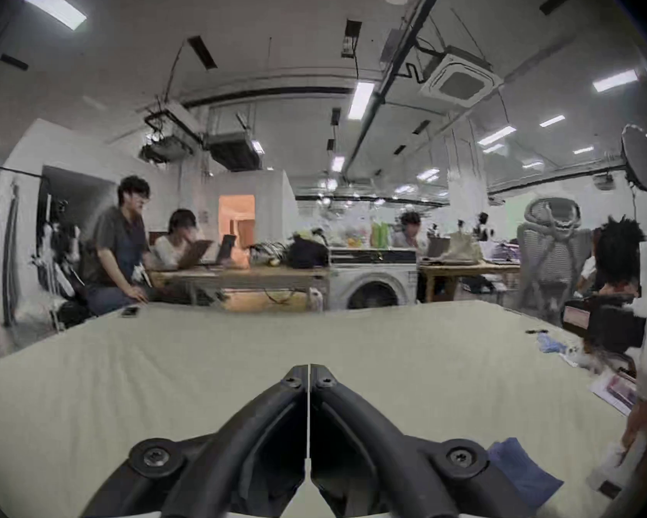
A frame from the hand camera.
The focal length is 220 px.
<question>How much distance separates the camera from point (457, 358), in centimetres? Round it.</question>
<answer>49</answer>
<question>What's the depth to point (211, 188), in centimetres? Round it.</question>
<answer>569</answer>
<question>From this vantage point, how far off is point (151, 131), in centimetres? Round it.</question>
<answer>369</answer>
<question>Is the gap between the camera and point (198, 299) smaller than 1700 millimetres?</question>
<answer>yep</answer>
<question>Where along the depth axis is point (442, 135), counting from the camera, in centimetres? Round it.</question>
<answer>558</answer>
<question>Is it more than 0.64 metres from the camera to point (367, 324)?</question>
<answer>yep</answer>
